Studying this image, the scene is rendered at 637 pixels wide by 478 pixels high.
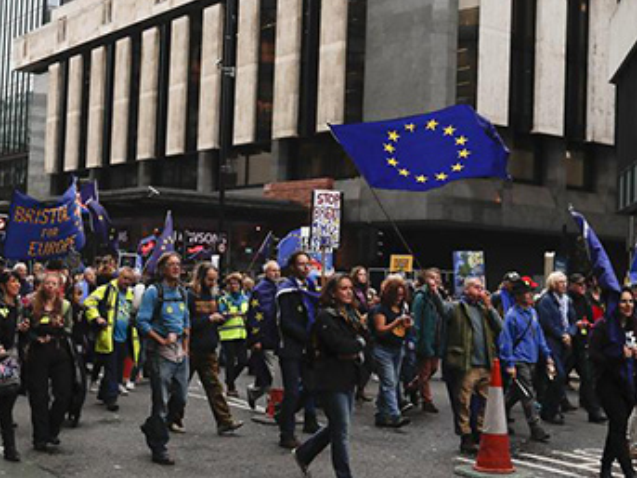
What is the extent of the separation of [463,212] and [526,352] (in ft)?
86.5

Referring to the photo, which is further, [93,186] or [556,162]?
[556,162]

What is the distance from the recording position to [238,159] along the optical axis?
1826 inches

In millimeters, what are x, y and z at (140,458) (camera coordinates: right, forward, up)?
(-1599, 9084, -1961)

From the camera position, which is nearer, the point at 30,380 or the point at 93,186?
the point at 30,380

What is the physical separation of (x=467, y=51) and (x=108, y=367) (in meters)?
27.9

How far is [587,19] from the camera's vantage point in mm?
41243

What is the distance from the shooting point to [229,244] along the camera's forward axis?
138 feet

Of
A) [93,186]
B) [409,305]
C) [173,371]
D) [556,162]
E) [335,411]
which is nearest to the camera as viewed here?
[335,411]

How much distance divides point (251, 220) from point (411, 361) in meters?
28.5

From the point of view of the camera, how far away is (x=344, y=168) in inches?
1602

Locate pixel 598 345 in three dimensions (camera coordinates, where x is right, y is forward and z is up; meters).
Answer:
(2.34, 8.54, -0.88)

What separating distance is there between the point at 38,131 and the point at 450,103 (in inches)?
1377

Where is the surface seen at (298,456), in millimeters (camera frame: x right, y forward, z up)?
(-167, 8223, -1750)

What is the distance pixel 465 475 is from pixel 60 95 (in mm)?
54948

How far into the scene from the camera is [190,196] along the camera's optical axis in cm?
3897

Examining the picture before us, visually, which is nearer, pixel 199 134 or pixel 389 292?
pixel 389 292

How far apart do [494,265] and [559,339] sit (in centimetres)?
2908

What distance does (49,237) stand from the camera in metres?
17.0

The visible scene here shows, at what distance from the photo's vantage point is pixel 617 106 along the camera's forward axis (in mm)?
32150

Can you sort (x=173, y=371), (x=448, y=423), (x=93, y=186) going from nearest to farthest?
(x=173, y=371), (x=448, y=423), (x=93, y=186)

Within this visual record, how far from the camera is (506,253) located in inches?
1634

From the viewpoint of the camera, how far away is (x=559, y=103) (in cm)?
3989
